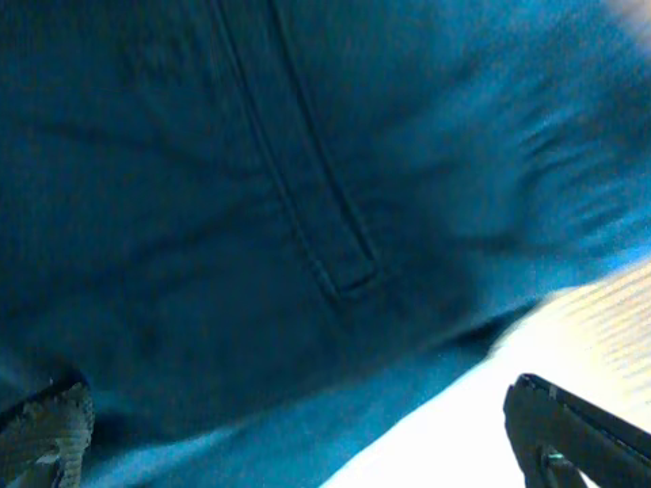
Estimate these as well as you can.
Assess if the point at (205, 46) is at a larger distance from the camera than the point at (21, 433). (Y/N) Y.
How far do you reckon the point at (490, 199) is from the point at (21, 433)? It's about 6.0 in.
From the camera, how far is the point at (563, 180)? About 6.5 in.
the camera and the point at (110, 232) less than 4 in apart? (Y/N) N.
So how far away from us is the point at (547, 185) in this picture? Depth: 6.5 in.
